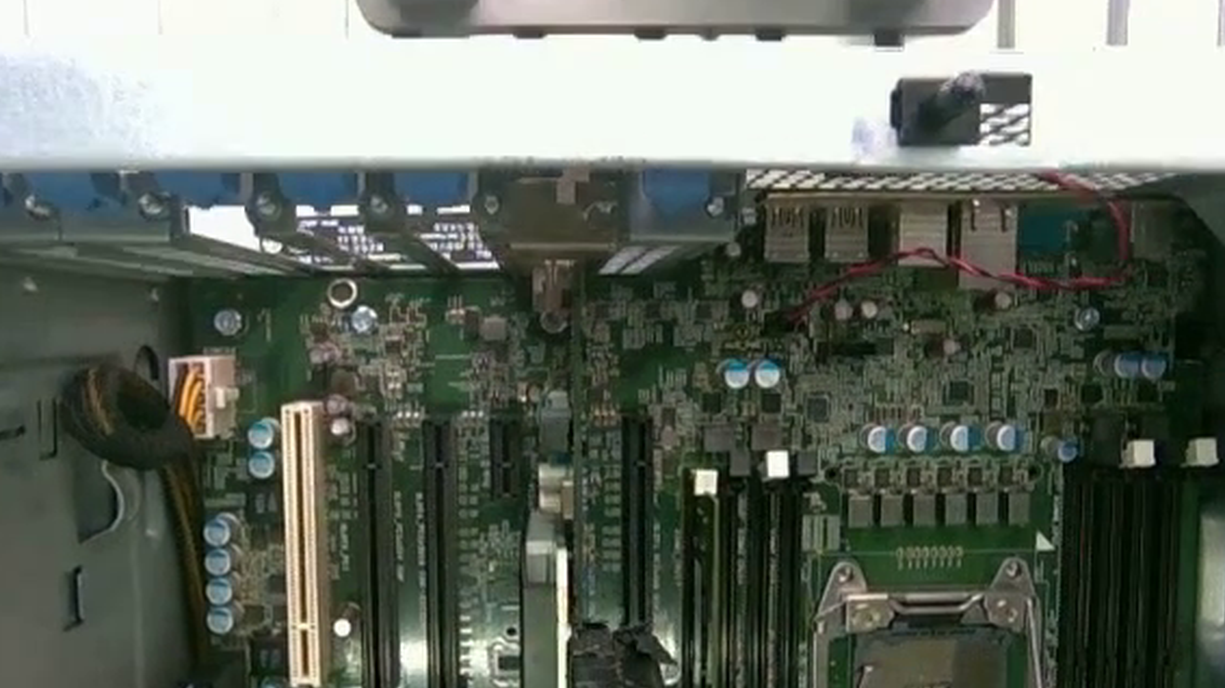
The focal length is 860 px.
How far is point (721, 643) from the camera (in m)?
0.272
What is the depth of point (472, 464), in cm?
26.7
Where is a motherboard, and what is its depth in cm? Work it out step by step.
Position in the image: (786, 451)
Edges: (205, 489), (1066, 496)
Apparent size = √((1066 − 205)² + (496 − 489)²) = 861 px
True size ≈ 27.5 cm
Depth = focal length × true size ÷ apparent size = 860 × 27.5 ÷ 861 = 27.5 cm
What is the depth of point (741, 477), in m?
0.254
